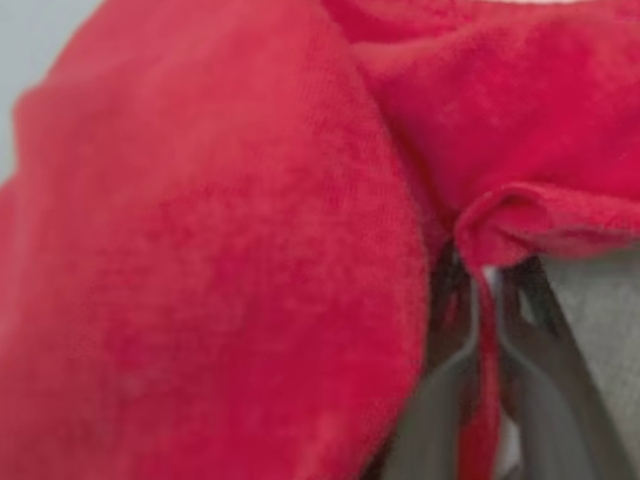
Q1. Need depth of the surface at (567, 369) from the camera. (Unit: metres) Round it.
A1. 0.07 metres.

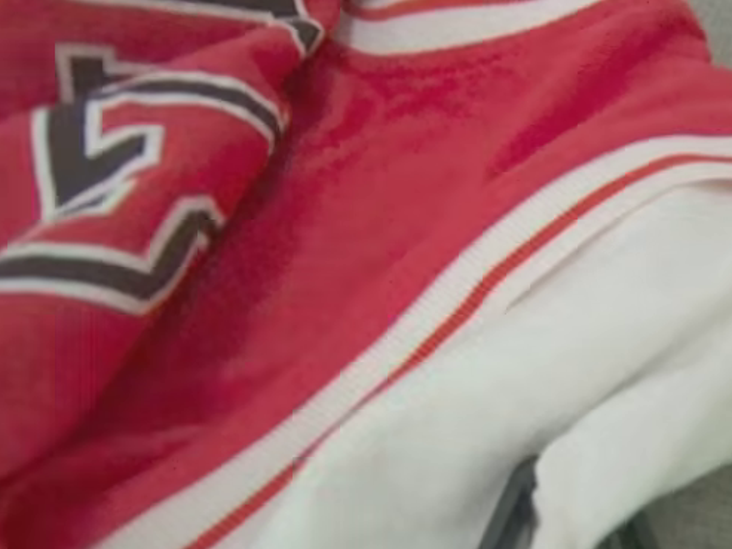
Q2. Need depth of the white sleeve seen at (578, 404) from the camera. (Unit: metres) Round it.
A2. 0.09 metres.

